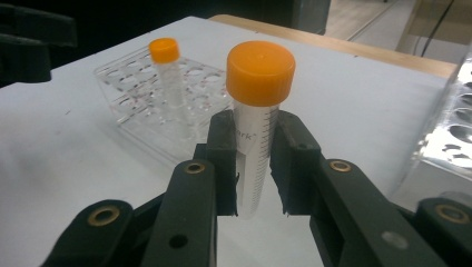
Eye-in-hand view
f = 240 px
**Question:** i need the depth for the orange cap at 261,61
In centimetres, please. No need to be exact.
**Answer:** Approx. 7 cm

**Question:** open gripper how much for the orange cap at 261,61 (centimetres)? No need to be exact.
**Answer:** Approx. 2 cm

